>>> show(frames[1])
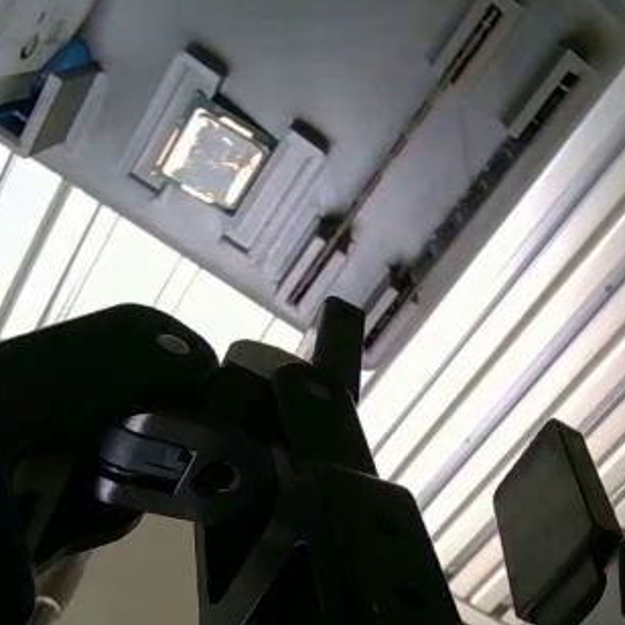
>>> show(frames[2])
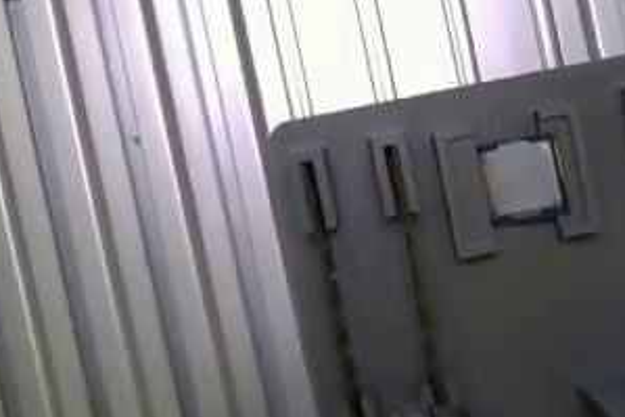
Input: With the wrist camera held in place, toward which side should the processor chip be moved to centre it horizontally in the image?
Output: left
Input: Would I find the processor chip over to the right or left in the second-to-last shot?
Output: left
